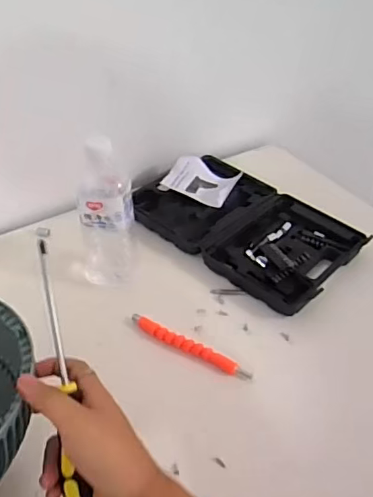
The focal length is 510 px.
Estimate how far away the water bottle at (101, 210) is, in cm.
65.7
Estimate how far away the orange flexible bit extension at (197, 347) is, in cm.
63.1
